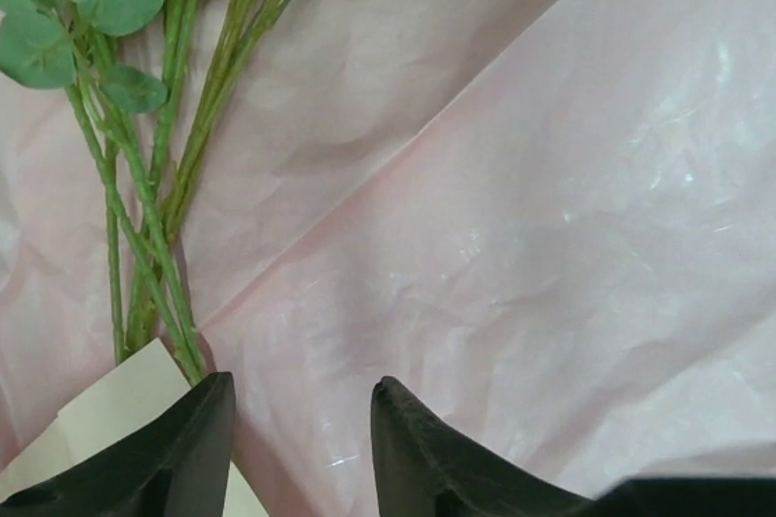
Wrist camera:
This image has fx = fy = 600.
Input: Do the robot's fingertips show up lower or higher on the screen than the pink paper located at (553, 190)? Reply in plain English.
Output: In the picture, the robot's fingertips appear lower than the pink paper located at (553, 190).
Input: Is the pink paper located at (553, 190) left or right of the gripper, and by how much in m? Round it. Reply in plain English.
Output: Roughly 0.10 m to the right.
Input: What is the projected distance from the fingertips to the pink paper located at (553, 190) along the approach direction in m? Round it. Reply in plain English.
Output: 0.11 m along the approach axis.
